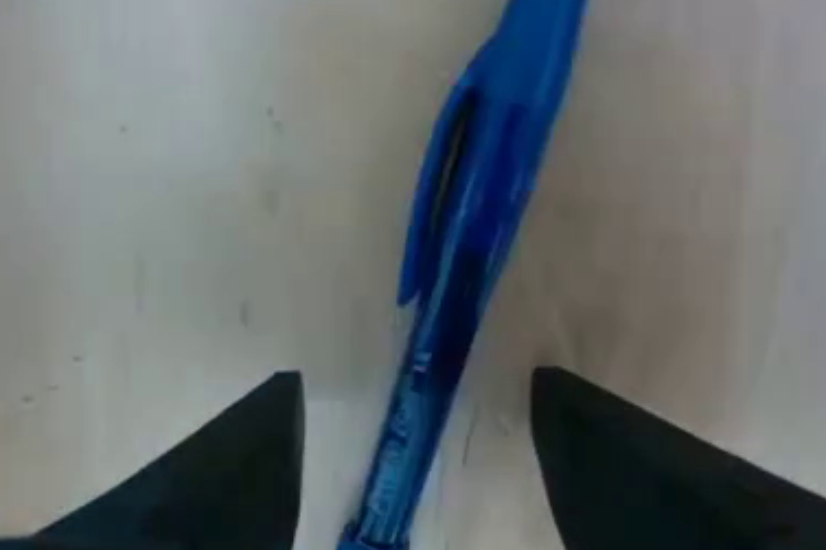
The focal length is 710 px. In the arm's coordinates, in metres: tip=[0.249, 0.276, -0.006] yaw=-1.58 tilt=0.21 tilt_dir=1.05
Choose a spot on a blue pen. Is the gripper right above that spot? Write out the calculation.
Blue pen: at (459, 303)
Spot straight below the gripper: (416, 400)
Offset right in the image ≈ 0.006 m
Offset up in the image ≈ 0.018 m
Image right, in the arm's axes = (cos(yaw), sin(yaw)) = (cos(-1.58), sin(-1.58)) = (-0.009, -1.000)
Image up, in the arm's axes = (-sin(yaw), cos(yaw)) = (1.000, -0.009)
Move = offset right × image right + offset up × image up = 0.006 × (-0.009, -1.000) + 0.018 × (1.000, -0.009) = (0.018, -0.006) m
Goal = tip + move = (0.249, 0.276) + (0.018, -0.006) = (0.267, 0.270) m
Length of the move = √(0.018² + (-0.006)²) = 0.019 m
Lined up (within 0.02 m)? 0.019 < 0.02, so yes
